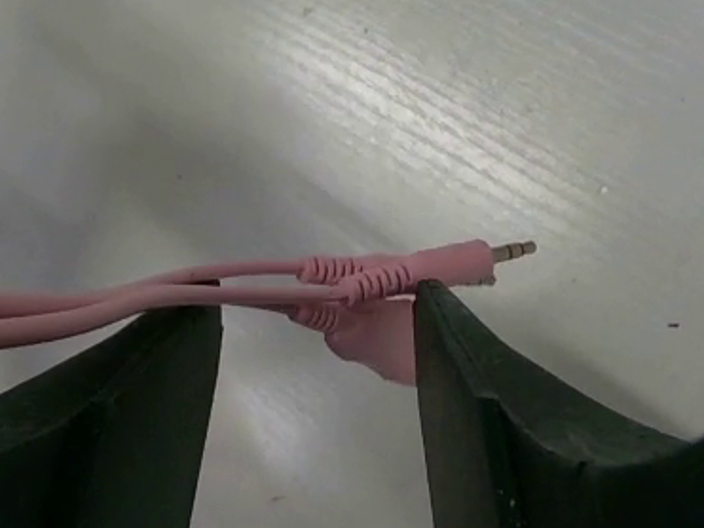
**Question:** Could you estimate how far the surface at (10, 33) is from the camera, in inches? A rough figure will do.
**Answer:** Roughly 12 inches.

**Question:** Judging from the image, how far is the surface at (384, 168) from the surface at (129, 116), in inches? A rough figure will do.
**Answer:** Approximately 4 inches.

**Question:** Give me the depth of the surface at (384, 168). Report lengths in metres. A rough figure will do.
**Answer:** Approximately 0.25 metres.

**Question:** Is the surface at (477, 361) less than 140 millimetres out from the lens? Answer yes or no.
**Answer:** Yes.

